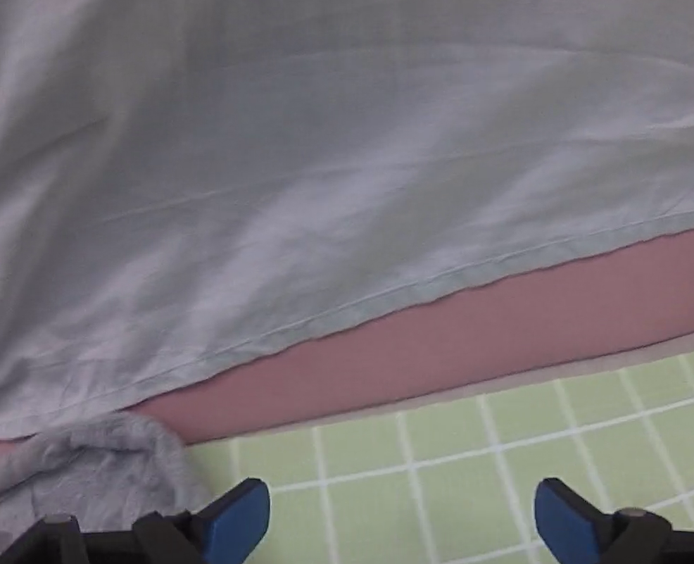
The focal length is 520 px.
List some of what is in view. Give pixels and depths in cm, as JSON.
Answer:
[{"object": "grey garment", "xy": [44, 502], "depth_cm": 19.4}]

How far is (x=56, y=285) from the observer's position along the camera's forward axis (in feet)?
0.647

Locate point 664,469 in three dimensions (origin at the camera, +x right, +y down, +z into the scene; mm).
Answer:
(140, 80, 191)

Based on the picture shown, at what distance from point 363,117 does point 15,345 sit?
0.180 m

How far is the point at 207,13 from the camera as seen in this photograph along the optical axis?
0.472 feet

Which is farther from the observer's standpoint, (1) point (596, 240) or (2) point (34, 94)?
(1) point (596, 240)

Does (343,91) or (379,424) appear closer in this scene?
(343,91)

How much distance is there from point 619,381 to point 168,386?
0.214 metres

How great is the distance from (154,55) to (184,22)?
0.047ft

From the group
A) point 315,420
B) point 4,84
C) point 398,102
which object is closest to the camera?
point 4,84

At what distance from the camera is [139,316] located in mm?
213

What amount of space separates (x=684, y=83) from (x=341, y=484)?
22.8cm

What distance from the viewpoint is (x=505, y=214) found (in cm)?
21.2

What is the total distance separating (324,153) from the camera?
0.620ft

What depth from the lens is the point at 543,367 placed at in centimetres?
24.0

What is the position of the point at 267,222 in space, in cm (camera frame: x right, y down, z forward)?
(-3.1, -2.3, 20.1)

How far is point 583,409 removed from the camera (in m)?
0.221

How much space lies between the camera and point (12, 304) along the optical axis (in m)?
0.194
